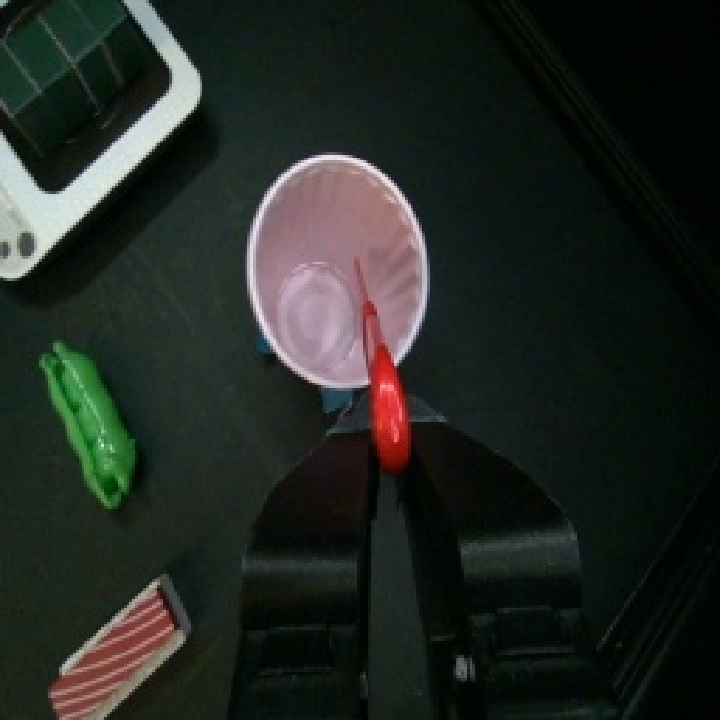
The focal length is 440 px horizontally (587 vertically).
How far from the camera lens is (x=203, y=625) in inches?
12.23

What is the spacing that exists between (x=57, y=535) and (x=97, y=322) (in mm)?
117

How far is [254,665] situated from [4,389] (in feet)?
1.140

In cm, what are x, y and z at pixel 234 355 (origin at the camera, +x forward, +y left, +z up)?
(34.1, 9.9, 0.1)

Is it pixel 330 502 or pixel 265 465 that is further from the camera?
pixel 265 465

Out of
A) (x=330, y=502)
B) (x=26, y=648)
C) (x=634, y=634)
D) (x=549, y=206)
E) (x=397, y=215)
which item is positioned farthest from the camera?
(x=549, y=206)

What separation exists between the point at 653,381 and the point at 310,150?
1.083ft

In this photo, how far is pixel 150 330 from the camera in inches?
13.21

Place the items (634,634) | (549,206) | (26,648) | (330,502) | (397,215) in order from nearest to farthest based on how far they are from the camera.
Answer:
1. (330,502)
2. (397,215)
3. (26,648)
4. (634,634)
5. (549,206)

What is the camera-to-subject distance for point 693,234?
0.382 meters

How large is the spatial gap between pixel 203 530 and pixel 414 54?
0.351 meters

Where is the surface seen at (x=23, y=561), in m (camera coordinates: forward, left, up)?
(0.302, 0.234, -0.106)

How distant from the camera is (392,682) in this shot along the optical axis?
32.0cm

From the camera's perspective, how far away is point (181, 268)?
34.6 centimetres

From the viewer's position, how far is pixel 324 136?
377 mm

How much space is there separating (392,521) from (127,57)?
320 millimetres

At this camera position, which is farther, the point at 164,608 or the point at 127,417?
the point at 127,417

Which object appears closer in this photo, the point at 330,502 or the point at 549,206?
the point at 330,502

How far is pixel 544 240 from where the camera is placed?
0.387m

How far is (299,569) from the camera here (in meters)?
0.070

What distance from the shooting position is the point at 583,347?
0.376 m

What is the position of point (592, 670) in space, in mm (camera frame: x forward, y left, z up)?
(65, -34, -35)

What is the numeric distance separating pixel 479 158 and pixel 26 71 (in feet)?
1.110
